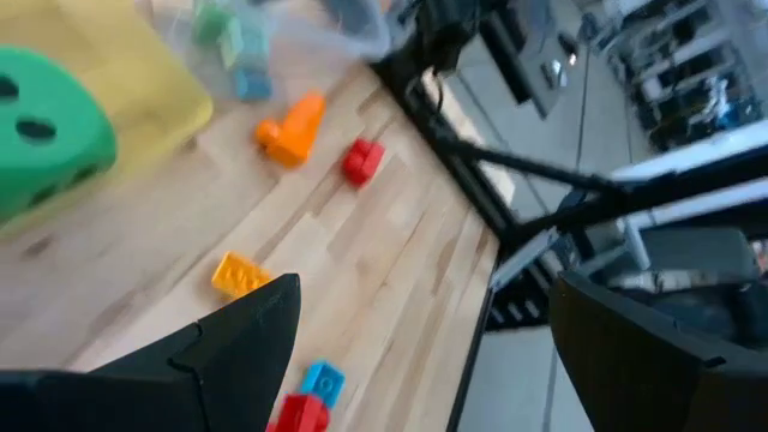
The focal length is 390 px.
Moving the blue block at <324, 379> over to the green block at <57, 133> requires a horizontal shift in the frame to the left.
The blue block at <324, 379> is the target; the vertical direction the green block at <57, 133> needs to travel in the image is down.
toward the blue block at <324, 379>, the camera-relative depth direction for the green block at <57, 133>: farther
